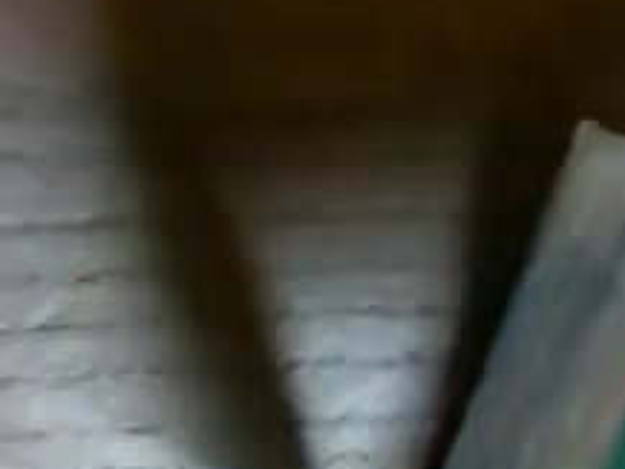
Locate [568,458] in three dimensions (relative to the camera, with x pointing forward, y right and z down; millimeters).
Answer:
(74, 21, 19)

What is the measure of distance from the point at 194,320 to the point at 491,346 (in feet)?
0.095

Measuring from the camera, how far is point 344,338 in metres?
0.095

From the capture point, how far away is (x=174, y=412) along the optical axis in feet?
0.323

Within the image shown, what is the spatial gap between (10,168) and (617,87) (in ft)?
0.176

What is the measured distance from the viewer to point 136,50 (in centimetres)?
8.4

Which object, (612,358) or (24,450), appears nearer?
(612,358)

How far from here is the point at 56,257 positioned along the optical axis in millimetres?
92

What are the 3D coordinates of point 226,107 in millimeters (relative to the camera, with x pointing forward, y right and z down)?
(86, -7, -11)

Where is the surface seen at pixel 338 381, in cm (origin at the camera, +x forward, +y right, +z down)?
(9.7, 0.3, 1.5)

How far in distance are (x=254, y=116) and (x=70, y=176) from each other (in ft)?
0.055

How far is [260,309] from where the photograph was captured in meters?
0.094

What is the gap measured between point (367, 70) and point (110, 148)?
0.023 meters

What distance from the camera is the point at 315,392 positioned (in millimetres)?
97

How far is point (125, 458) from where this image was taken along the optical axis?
0.330 feet

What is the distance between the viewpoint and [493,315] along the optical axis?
93 mm

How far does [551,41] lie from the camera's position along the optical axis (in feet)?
0.269

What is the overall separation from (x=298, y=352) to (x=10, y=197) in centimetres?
2.9
